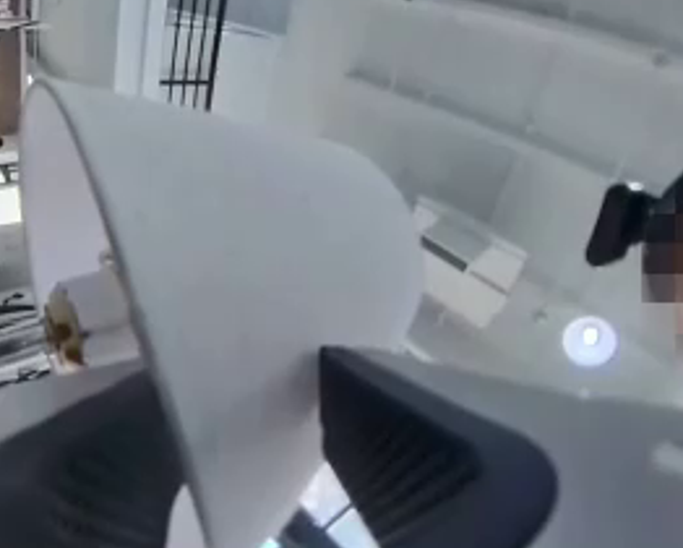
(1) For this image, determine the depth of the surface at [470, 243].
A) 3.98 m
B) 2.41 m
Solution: A
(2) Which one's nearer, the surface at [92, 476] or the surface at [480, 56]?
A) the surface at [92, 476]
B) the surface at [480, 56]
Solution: A
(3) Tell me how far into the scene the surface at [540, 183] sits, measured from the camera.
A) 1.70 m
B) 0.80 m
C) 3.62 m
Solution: C
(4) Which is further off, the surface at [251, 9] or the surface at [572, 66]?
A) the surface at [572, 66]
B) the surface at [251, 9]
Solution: B
